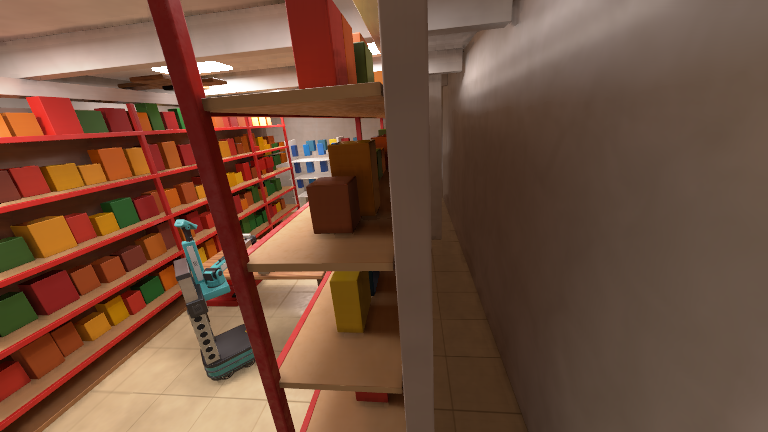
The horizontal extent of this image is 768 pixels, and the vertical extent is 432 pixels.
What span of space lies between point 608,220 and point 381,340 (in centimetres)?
121.8

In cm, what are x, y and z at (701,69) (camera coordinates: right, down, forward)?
(95.4, -44.0, 81.1)

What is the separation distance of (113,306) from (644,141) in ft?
17.045

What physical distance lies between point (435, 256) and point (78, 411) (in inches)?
193.79

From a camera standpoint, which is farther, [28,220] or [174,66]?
[28,220]

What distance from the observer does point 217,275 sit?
2.787m

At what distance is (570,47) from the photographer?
1.477m

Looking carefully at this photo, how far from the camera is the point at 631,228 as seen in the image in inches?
43.20

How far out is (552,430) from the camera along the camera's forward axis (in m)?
1.834

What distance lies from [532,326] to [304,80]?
7.476 feet

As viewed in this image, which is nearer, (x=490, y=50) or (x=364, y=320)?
(x=364, y=320)

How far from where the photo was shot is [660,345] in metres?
0.982

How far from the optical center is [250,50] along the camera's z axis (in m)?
2.466

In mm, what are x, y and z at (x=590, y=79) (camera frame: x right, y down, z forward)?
(1009, -667, 1320)

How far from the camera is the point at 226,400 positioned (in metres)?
2.719

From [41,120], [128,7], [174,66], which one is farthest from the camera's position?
[41,120]

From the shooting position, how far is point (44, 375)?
2760 mm

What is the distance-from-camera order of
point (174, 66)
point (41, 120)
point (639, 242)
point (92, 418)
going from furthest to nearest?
point (41, 120)
point (92, 418)
point (639, 242)
point (174, 66)

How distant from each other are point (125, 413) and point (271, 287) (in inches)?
85.35

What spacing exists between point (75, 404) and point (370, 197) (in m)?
4.004

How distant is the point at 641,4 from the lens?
1014 millimetres

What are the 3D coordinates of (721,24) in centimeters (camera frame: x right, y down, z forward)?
(94.4, -53.5, 75.5)

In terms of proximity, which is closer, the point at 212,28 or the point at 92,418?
the point at 212,28
